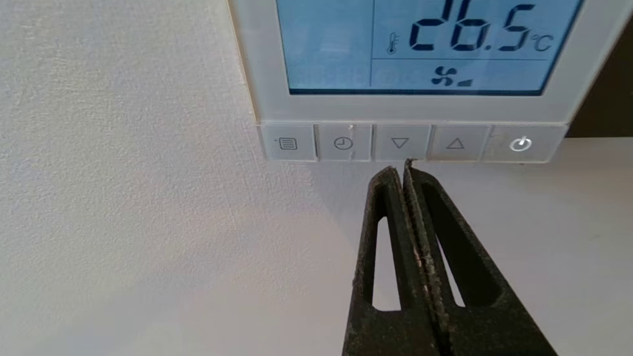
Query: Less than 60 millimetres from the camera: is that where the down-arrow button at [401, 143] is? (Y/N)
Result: N
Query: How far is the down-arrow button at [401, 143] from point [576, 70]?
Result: 47 millimetres
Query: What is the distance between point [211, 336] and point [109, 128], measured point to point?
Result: 186 millimetres
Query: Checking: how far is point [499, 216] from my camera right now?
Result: 179 millimetres
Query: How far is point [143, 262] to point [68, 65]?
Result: 117 millimetres
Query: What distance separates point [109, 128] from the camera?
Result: 146 millimetres
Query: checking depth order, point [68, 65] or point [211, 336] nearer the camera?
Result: Point [68, 65]
